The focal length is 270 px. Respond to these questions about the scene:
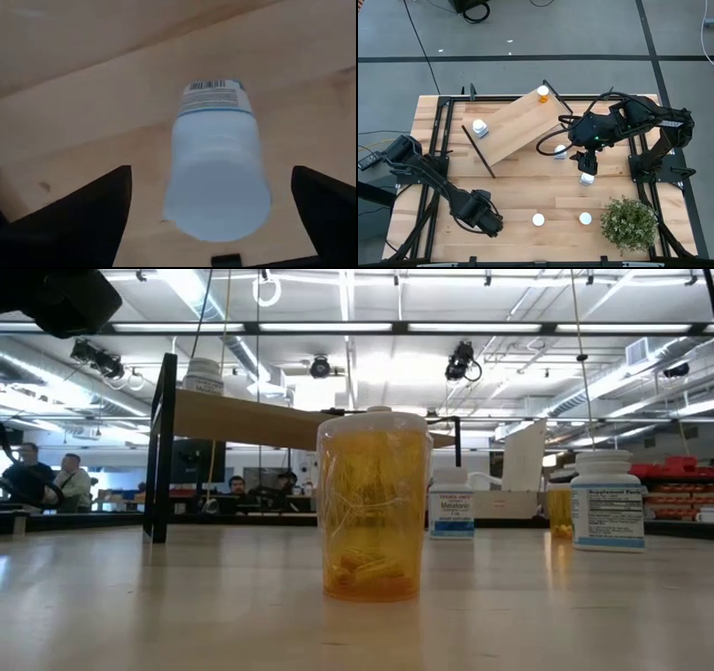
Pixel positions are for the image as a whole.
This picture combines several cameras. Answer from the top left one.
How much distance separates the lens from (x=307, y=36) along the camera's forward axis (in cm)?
14.7

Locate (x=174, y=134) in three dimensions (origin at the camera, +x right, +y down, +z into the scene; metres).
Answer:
(-0.001, 0.001, 0.114)

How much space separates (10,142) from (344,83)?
231 mm

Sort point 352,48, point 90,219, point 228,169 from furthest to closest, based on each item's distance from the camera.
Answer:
1. point 352,48
2. point 228,169
3. point 90,219

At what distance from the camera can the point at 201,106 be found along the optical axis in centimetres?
11.1

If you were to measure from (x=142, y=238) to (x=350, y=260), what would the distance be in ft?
0.621

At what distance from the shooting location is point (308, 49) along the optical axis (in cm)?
15.1

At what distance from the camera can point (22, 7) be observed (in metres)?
0.158

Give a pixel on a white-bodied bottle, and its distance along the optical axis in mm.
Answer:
[216, 167], 96 mm

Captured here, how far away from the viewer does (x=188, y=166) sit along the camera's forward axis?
97 mm

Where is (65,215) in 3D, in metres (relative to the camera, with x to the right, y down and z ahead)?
(-0.027, 0.020, 0.066)

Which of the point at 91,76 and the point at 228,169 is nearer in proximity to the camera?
the point at 228,169

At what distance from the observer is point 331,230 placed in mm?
80

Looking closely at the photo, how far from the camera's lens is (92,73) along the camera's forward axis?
172 millimetres

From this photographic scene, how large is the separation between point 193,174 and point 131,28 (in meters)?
0.101

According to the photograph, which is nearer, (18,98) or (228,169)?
(228,169)

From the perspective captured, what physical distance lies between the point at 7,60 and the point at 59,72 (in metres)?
0.033

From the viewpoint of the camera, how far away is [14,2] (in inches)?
6.21
